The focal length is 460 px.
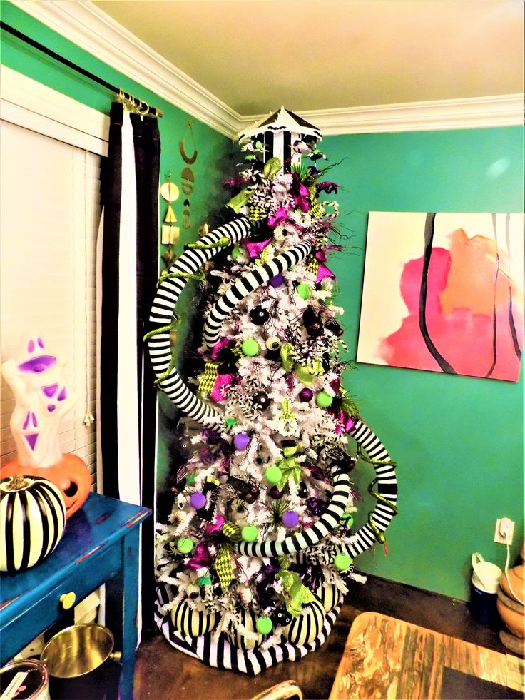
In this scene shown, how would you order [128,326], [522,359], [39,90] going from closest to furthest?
[39,90] < [128,326] < [522,359]

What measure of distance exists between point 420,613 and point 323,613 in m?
0.55

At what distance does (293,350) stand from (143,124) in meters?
1.01

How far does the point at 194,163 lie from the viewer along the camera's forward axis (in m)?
2.18

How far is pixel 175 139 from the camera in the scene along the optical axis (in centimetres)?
204

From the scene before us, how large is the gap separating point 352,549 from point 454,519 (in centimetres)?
65

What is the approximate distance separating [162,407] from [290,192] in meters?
1.12

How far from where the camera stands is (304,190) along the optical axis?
74.2 inches

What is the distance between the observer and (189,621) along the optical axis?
6.37 feet

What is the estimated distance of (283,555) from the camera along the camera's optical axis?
6.07 ft

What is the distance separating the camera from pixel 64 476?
51.6 inches

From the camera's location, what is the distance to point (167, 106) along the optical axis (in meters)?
1.96

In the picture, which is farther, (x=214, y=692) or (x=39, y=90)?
(x=214, y=692)

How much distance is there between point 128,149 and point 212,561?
1.62m

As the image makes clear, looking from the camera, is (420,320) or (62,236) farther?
(420,320)

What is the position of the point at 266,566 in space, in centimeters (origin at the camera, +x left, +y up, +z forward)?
(-2, -88, 186)

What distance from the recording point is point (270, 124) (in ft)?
6.10

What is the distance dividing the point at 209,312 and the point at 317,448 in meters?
0.77

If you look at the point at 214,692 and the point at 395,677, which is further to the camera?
the point at 214,692

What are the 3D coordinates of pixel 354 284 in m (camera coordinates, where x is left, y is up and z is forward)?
(-0.49, 0.35, 2.41)

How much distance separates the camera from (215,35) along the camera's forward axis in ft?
5.10

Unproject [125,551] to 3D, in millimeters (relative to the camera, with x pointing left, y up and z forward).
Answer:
(415, -610, 1385)

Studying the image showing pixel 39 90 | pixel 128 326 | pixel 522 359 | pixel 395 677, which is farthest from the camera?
pixel 522 359
